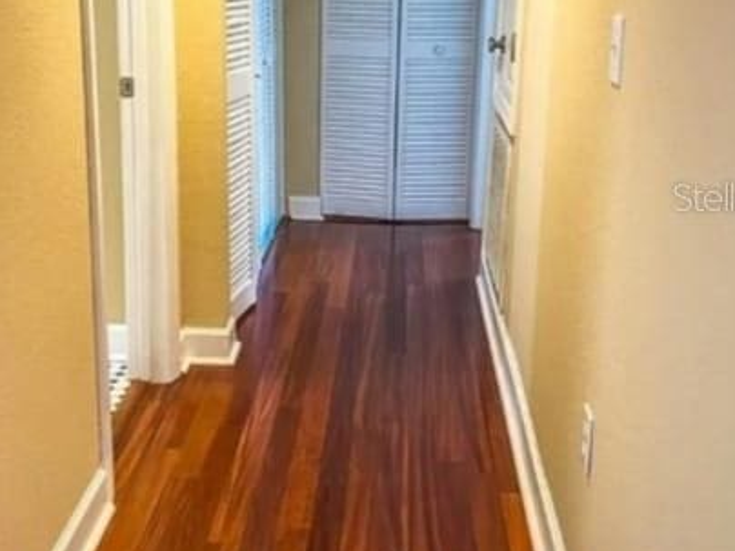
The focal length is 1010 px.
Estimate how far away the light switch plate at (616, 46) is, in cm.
180.5
